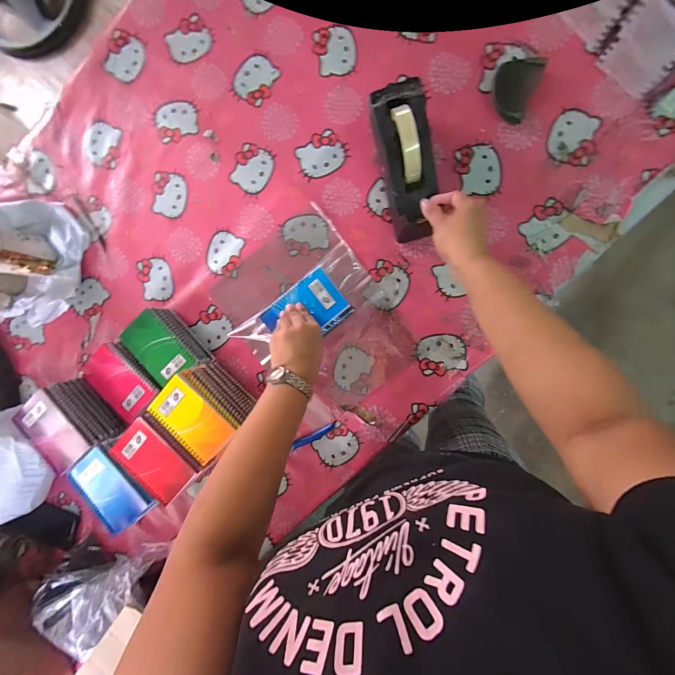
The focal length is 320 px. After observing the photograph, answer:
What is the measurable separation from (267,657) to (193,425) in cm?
37.1

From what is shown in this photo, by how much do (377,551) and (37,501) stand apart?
735 millimetres

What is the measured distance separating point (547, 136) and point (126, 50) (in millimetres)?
747

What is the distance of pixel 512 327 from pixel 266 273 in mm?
412

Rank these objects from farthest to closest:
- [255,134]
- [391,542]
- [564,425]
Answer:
[255,134], [564,425], [391,542]

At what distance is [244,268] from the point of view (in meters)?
0.58

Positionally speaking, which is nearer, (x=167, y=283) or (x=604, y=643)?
(x=604, y=643)

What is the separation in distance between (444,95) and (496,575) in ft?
2.08

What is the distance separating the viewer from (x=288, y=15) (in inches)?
21.14

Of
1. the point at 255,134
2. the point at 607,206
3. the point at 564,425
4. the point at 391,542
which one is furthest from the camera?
the point at 255,134

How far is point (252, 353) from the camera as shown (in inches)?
23.25

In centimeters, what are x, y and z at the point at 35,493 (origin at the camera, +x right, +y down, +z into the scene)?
(-56.7, 29.3, 59.7)

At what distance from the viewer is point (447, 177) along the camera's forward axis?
1.699ft

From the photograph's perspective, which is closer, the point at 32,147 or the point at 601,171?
the point at 601,171

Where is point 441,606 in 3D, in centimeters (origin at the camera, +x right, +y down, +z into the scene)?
(6.2, 16.1, 19.1)

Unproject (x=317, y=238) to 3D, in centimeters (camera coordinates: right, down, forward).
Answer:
(-3.5, -17.6, 56.5)

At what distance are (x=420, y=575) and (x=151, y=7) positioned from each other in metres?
0.91

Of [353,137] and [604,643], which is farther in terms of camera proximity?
[353,137]

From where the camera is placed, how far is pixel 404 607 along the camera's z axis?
0.645 feet

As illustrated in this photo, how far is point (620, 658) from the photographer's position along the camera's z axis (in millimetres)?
130

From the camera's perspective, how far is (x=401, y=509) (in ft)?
0.83

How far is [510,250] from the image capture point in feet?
1.71

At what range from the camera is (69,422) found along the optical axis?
53.0 cm
